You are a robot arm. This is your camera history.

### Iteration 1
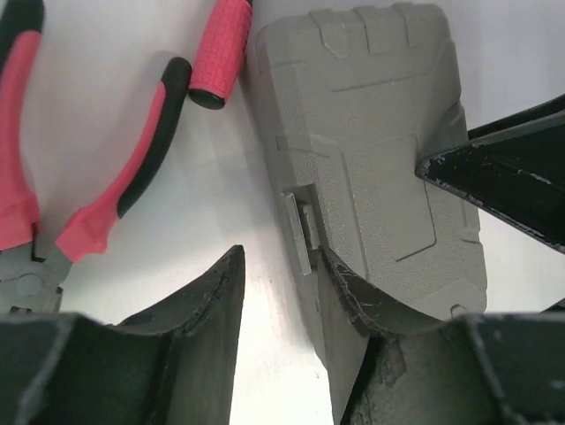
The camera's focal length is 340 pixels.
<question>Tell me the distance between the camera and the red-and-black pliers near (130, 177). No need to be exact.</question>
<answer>16 cm</answer>
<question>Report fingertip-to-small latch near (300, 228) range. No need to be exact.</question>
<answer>3 cm</answer>
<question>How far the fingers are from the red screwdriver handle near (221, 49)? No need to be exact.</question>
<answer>11 cm</answer>

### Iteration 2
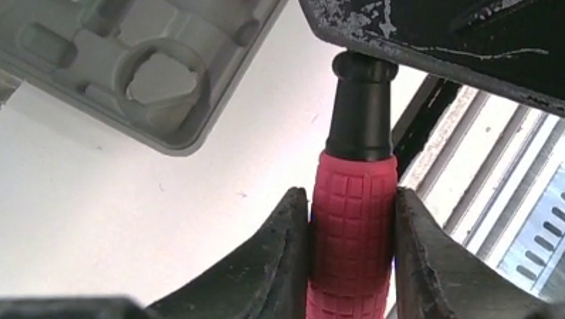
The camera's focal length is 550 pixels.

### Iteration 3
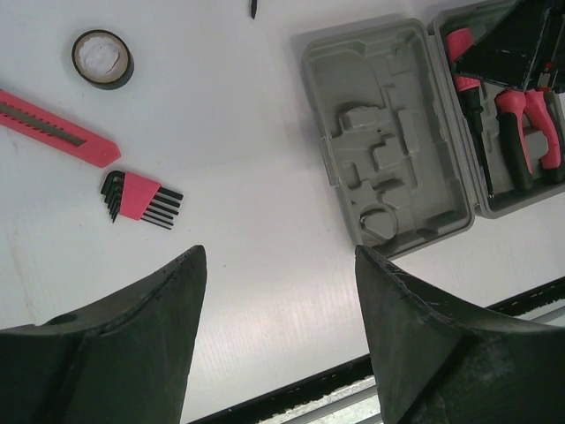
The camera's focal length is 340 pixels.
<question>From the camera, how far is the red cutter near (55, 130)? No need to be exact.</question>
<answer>26 cm</answer>
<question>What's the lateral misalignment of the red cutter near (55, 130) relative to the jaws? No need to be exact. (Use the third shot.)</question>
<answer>left: 17 cm</answer>

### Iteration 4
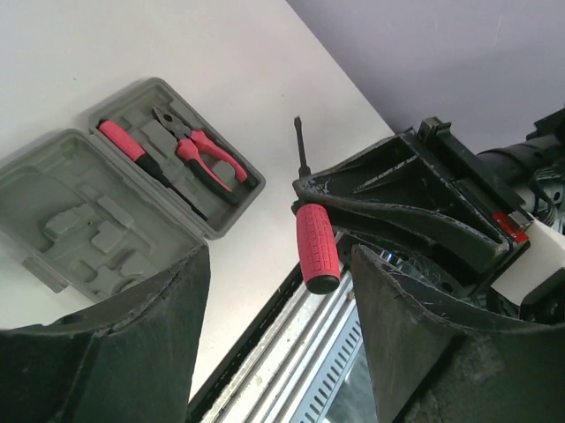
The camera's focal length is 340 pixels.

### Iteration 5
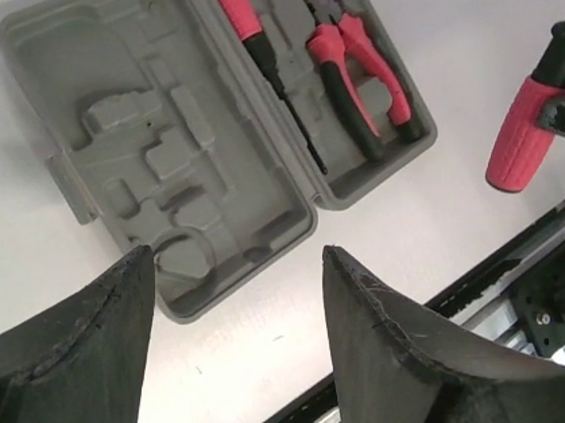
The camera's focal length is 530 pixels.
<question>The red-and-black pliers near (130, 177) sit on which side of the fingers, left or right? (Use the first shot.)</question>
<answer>left</answer>
